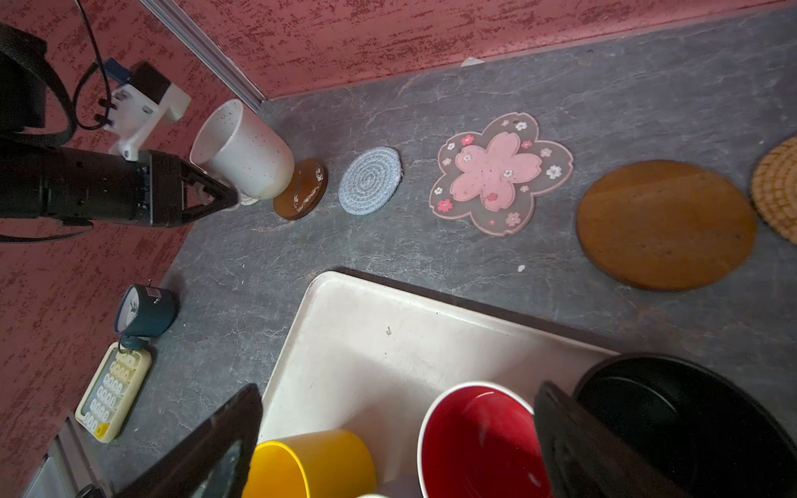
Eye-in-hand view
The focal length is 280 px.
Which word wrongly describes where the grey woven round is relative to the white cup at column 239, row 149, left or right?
left

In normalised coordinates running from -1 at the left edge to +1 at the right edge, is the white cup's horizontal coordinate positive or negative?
negative

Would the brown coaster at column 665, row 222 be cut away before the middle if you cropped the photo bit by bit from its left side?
no

